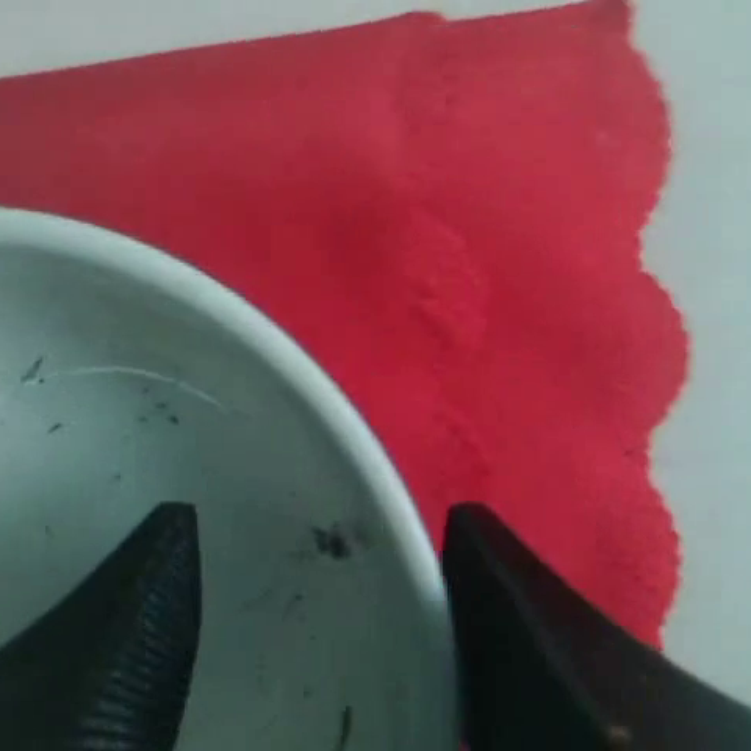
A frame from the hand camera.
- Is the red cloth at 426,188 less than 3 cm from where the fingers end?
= No.
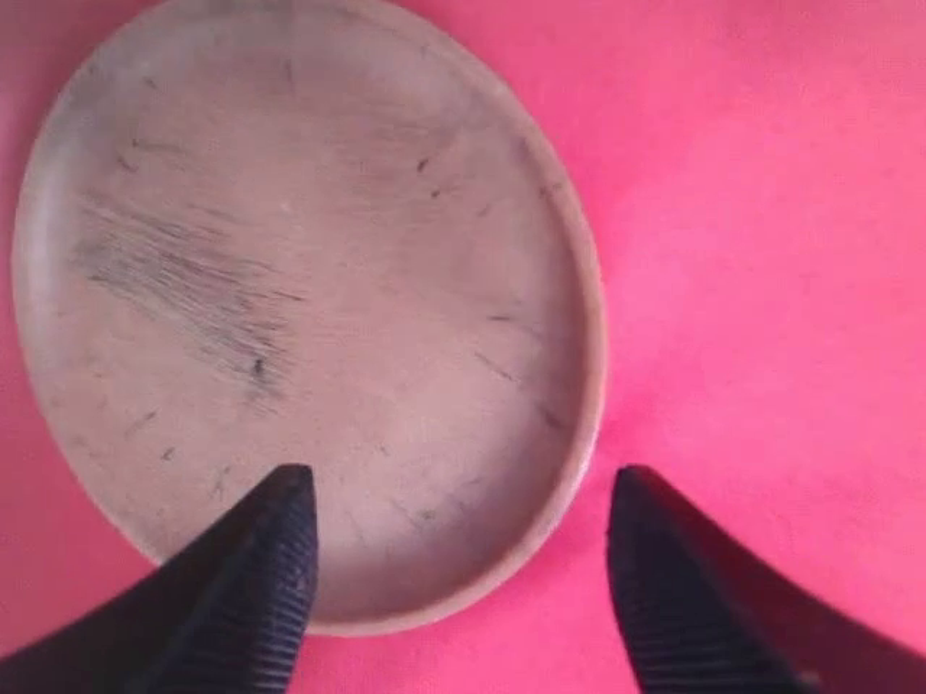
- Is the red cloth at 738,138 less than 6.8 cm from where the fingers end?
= No.
